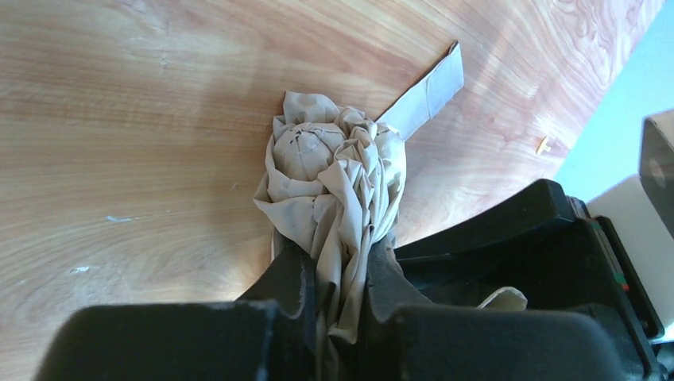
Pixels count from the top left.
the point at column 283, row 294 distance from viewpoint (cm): 7.9
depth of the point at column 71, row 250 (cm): 9.7
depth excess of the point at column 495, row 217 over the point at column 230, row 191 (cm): 3.3
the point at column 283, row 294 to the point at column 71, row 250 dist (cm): 6.7
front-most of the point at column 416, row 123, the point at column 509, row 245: point at column 509, row 245
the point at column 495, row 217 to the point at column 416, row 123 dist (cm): 6.6
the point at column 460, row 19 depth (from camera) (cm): 17.0
